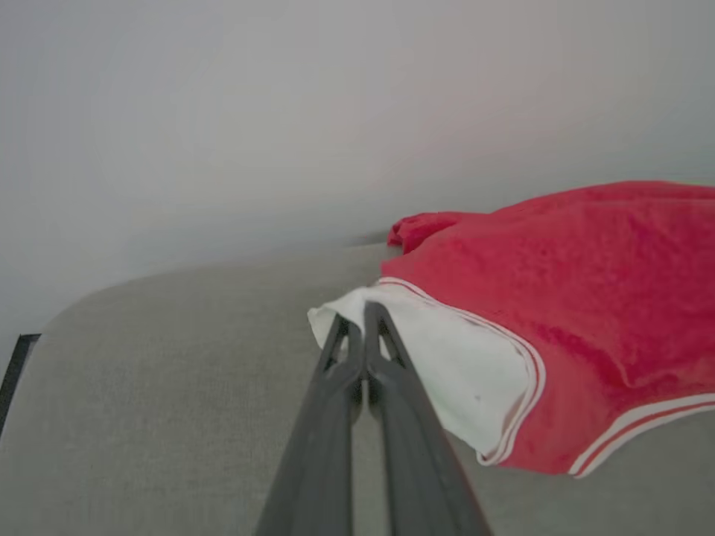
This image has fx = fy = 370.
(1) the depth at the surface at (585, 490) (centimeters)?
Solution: 22.5 centimeters from the camera.
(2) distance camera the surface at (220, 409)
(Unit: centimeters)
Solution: 28.0 centimeters or so.
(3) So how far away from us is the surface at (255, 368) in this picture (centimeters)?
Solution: It's roughly 29.7 centimeters from the lens.
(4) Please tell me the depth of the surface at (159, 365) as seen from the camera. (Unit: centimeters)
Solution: About 30.7 centimeters.
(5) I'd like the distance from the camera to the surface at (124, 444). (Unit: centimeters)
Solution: It's 27.1 centimeters away.
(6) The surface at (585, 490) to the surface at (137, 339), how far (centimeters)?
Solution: Roughly 36.2 centimeters.
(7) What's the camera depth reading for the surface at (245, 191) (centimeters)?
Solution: The depth is 40.6 centimeters.
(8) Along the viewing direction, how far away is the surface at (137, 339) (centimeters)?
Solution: Its depth is about 32.7 centimeters.
